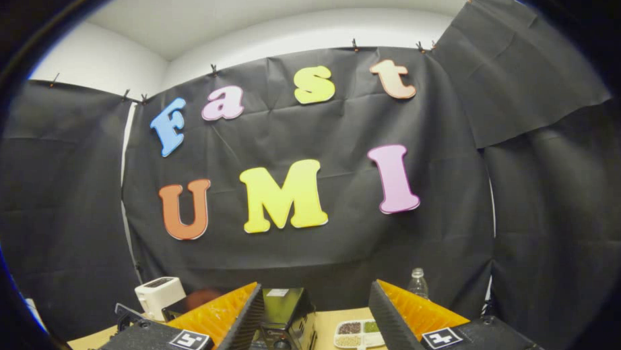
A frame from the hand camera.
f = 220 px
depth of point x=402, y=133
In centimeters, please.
The camera is 87.1 centimeters from point x=402, y=133.

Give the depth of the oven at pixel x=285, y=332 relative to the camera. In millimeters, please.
Roughly 309 millimeters from the viewpoint.

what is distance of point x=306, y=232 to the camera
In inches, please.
The camera is 32.4 inches from point x=306, y=232.

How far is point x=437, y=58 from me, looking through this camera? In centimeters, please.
93.3 centimeters, roughly.

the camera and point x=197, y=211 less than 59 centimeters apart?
no

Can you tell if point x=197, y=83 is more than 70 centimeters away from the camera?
yes

